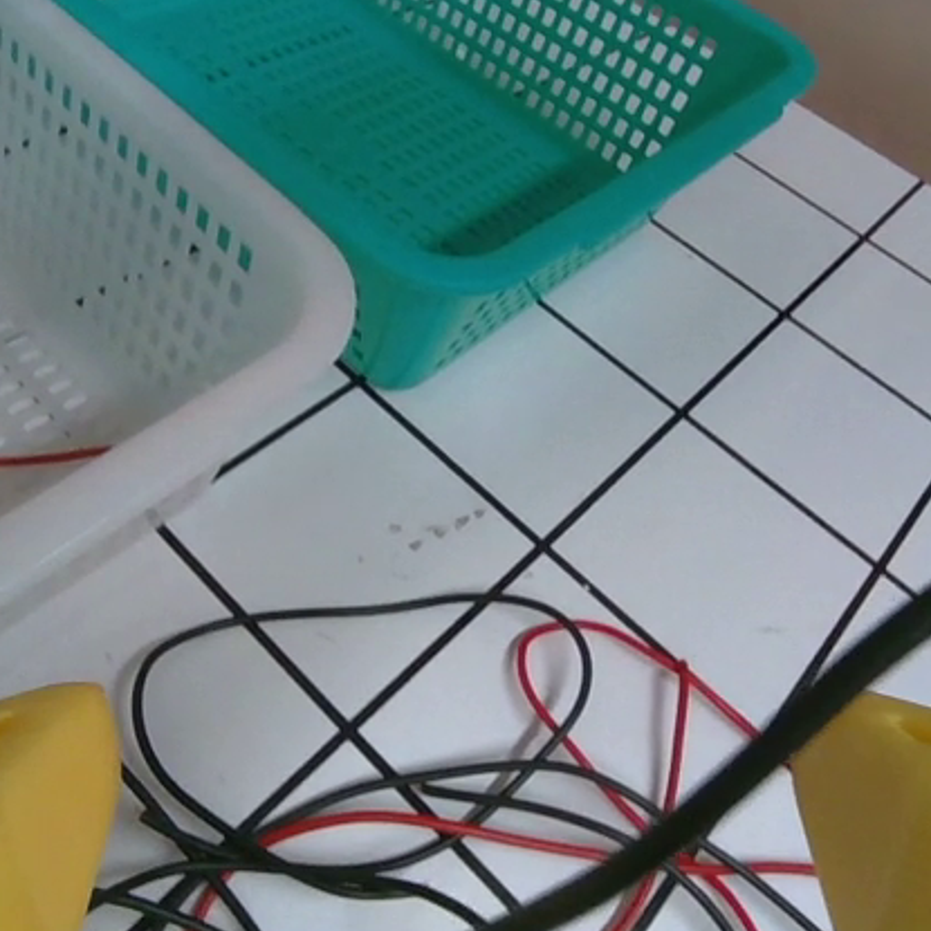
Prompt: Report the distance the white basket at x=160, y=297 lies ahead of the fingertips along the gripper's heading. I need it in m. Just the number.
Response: 0.218

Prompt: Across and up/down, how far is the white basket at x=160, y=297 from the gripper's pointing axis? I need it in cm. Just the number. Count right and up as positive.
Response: -9.9, -2.8

